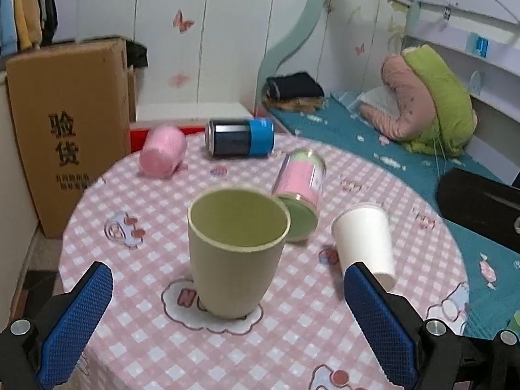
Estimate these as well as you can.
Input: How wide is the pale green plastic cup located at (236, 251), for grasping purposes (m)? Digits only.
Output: 0.070
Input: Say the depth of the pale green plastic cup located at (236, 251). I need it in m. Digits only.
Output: 0.195
